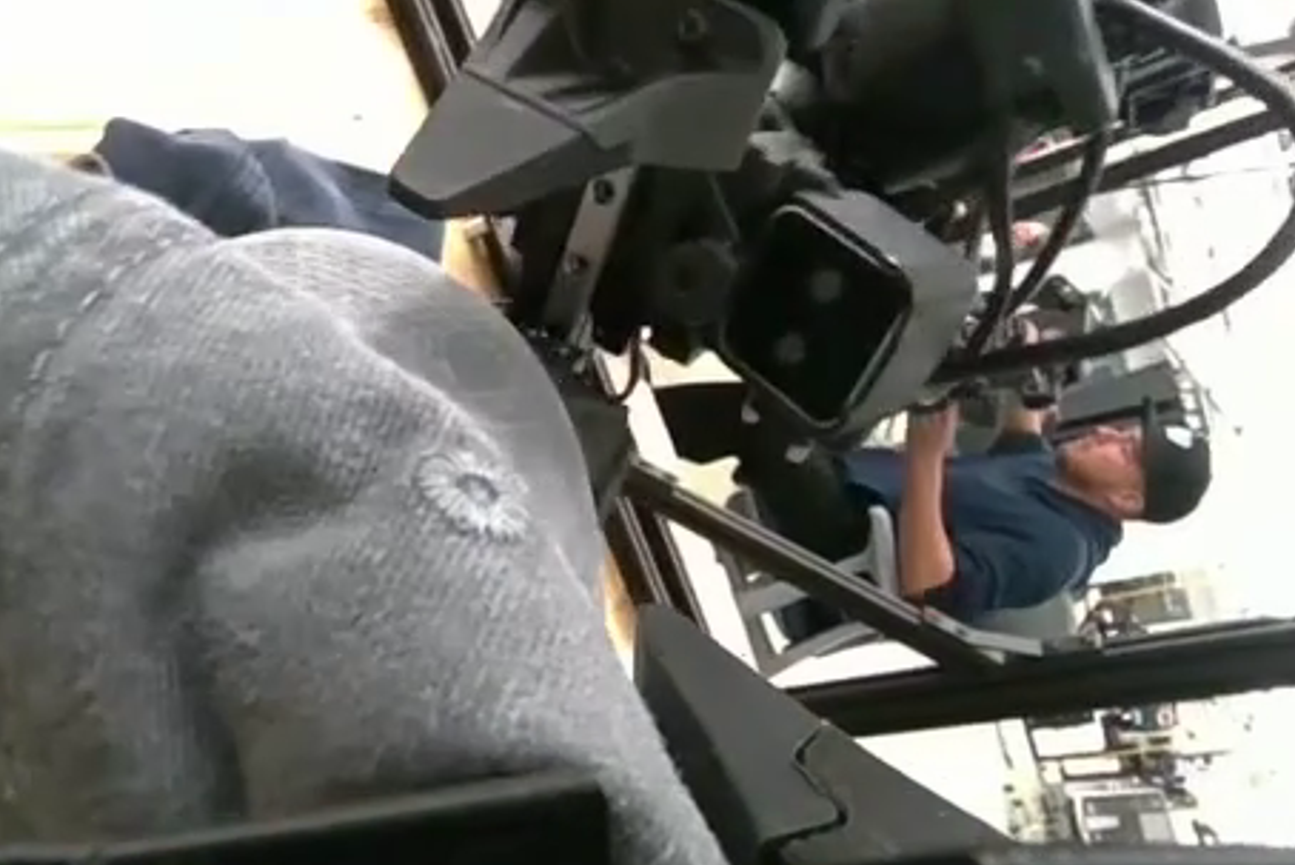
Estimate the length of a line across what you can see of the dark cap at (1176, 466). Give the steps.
Actual size: about 16.9 cm
Opposite edges: (1176, 426), (1176, 520)
Size in pixels = 520 - 426 = 94 px
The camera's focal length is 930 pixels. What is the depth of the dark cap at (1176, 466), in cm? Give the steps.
Depth = focal length * actual size / size in pixels = 930 * 16.9 / 94 = 167.2 cm
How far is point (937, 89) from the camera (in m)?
0.251
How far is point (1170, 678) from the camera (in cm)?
58.1
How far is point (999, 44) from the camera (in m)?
0.239
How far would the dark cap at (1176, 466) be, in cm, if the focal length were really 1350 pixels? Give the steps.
Depth = focal length * actual size / size in pixels = 1350 * 16.9 / 94 = 242.7 cm
